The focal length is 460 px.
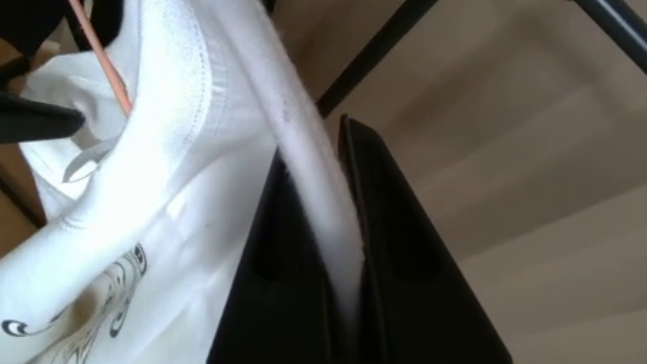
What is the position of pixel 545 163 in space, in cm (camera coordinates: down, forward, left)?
(-2.7, 67.6, -31.4)

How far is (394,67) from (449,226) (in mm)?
314

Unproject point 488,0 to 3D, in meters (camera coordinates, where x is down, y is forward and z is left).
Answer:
(-0.230, 0.584, -0.207)

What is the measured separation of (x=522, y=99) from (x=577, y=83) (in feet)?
0.240

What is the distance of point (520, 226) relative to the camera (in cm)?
77.1

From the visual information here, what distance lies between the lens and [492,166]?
734 mm

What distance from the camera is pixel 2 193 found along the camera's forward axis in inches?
42.59

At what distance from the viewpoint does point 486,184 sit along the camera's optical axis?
0.764 m

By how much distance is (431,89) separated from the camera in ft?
2.358

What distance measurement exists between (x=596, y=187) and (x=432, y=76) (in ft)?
0.887

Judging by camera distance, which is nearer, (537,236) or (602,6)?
(602,6)

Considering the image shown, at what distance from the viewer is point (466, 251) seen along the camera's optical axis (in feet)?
2.877

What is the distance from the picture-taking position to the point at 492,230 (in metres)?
0.814

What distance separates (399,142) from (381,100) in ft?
0.270

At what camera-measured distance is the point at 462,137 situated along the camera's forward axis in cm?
73.8

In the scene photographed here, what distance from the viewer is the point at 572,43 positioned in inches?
21.89

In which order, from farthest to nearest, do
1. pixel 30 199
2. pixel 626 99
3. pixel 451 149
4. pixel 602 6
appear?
pixel 30 199 > pixel 451 149 > pixel 626 99 > pixel 602 6

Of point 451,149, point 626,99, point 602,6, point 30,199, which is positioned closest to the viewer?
point 602,6

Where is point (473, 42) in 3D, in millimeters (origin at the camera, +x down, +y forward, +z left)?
(-190, 629, -202)

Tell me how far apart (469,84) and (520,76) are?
0.074 m

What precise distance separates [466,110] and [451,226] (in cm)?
24.7
